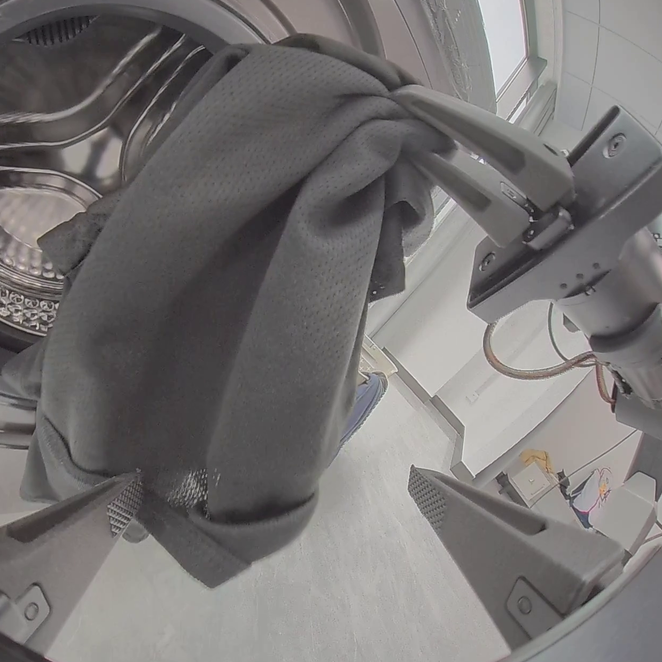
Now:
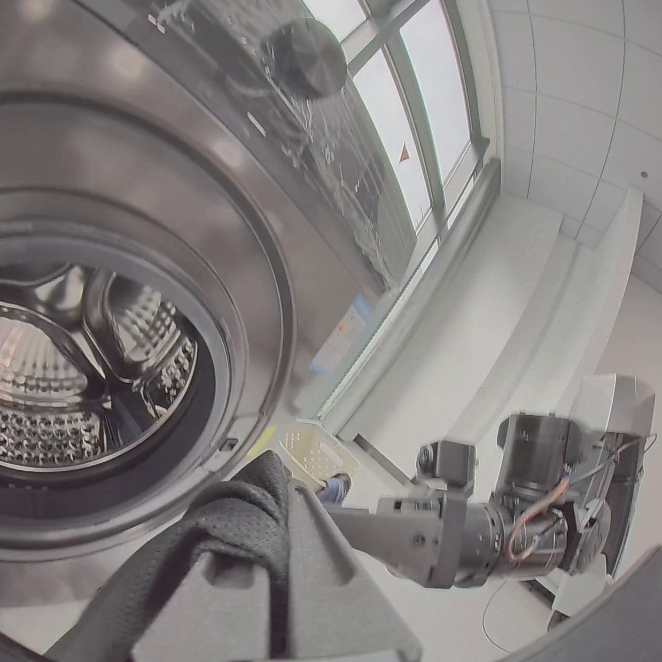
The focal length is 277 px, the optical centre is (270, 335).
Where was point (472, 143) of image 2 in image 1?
[527, 61]
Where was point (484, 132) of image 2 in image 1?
[542, 52]
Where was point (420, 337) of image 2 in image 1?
[457, 256]
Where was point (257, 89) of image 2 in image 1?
out of view
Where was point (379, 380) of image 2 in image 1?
[410, 295]
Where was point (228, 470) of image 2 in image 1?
hidden
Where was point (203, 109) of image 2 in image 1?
out of view
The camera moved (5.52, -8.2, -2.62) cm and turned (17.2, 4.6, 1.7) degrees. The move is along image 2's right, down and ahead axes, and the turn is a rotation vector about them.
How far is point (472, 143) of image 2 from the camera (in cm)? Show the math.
In image 1: (527, 61)
Lens distortion: too large to triangulate
Depth by eye ≈ 172.0 cm
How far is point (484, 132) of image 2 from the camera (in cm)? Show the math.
In image 1: (542, 52)
Lens distortion: too large to triangulate
Depth by eye ≈ 161.4 cm
